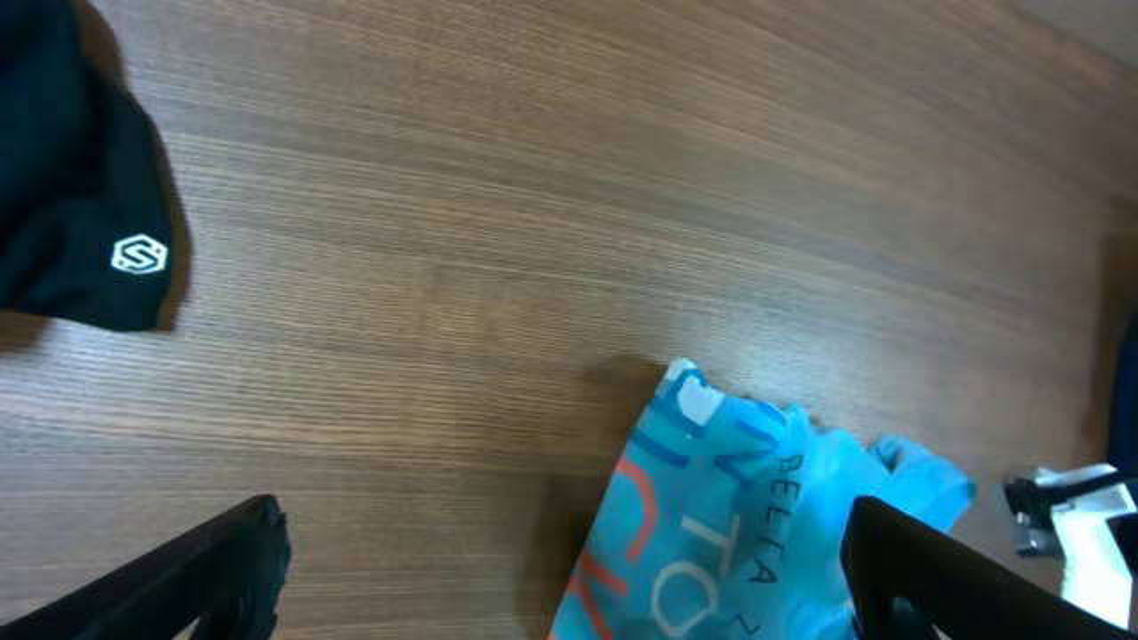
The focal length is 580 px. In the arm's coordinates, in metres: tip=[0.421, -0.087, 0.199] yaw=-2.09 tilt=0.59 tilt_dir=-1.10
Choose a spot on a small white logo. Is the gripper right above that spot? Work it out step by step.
Small white logo: pixel (139, 251)
Spot straight below the gripper: (424, 396)
Error right in the picture ≈ -0.120 m
Error up in the picture ≈ 0.065 m
Picture right, in the arm's axes = (cos(yaw), sin(yaw)) = (cos(-2.09), sin(-2.09)) = (-0.496, -0.868)
Picture up, in the arm's axes = (-sin(yaw), cos(yaw)) = (0.868, -0.496)
Move = error right × picture right + error up × picture up = -0.120 × (-0.496, -0.868) + 0.065 × (0.868, -0.496) = (0.116, 0.072) m
Target = tip + move = (0.421, -0.087) + (0.116, 0.072) = (0.537, -0.015) m
Distance to move = √(0.116² + 0.072²) = 0.137 m
Lined up (within 0.02 m)? 0.137 ≥ 0.02, so no
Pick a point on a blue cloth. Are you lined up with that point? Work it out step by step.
Blue cloth: pixel (708, 562)
Spot straight below the gripper: (424, 396)
Error right in the picture ≈ 0.150 m
Error up in the picture ≈ -0.091 m
Picture right, in the arm's axes = (cos(yaw), sin(yaw)) = (cos(-2.09), sin(-2.09)) = (-0.496, -0.868)
Picture up, in the arm's axes = (-sin(yaw), cos(yaw)) = (0.868, -0.496)
Move = error right × picture right + error up × picture up = 0.150 × (-0.496, -0.868) + (-0.091) × (0.868, -0.496) = (-0.153, -0.085) m
Target = tip + move = (0.421, -0.087) + (-0.153, -0.085) = (0.268, -0.172) m
Distance to move = √((-0.153)² + (-0.085)²) = 0.175 m
Lined up (within 0.02 m)? 0.175 ≥ 0.02, so no
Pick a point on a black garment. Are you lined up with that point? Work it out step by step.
Black garment: pixel (80, 184)
Spot straight below the gripper: (424, 396)
Error right in the picture ≈ -0.141 m
Error up in the picture ≈ 0.091 m
Picture right, in the arm's axes = (cos(yaw), sin(yaw)) = (cos(-2.09), sin(-2.09)) = (-0.496, -0.868)
Picture up, in the arm's axes = (-sin(yaw), cos(yaw)) = (0.868, -0.496)
Move = error right × picture right + error up × picture up = -0.141 × (-0.496, -0.868) + 0.091 × (0.868, -0.496) = (0.149, 0.077) m
Target = tip + move = (0.421, -0.087) + (0.149, 0.077) = (0.570, -0.010) m
Distance to move = √(0.149² + 0.077²) = 0.168 m
Lined up (within 0.02 m)? 0.168 ≥ 0.02, so no
